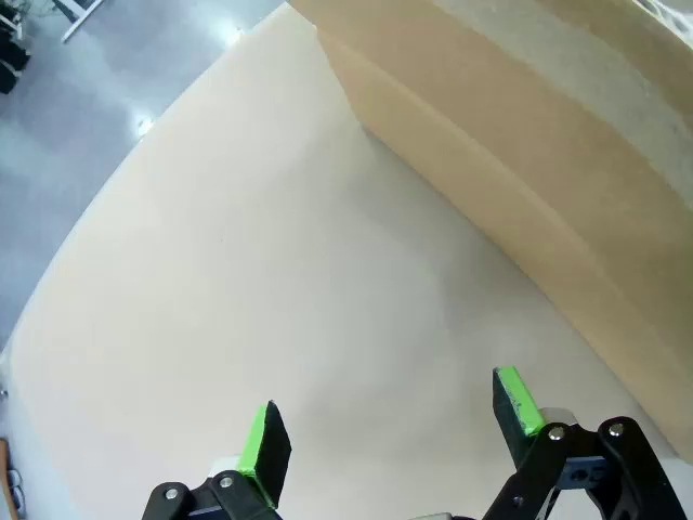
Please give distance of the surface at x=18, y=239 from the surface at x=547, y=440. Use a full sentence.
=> The vector from the surface at x=18, y=239 to the surface at x=547, y=440 has a length of 231.4 cm.
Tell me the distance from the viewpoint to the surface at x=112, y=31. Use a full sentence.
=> The distance from the camera to the surface at x=112, y=31 is 160.4 cm.
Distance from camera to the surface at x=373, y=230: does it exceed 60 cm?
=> No
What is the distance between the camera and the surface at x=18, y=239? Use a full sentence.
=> Measured from the camera, the surface at x=18, y=239 is 156.1 cm away.
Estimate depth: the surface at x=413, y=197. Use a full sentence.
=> The estimated depth of the surface at x=413, y=197 from the camera is 24.9 cm.
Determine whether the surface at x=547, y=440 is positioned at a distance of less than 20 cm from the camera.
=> Yes
